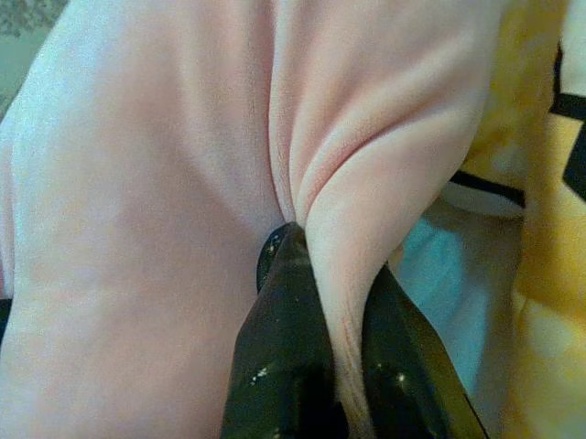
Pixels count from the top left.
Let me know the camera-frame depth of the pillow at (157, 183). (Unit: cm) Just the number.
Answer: 10
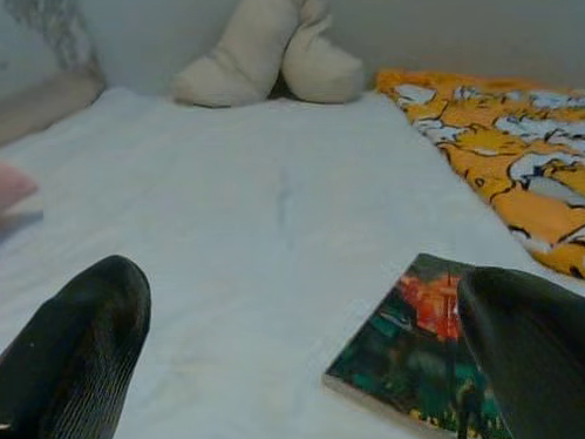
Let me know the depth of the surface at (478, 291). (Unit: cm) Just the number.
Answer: 10
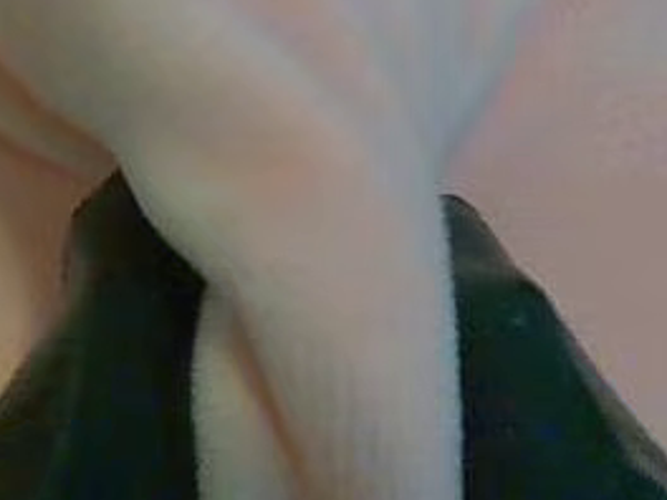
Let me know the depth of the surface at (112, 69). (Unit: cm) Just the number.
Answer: 7
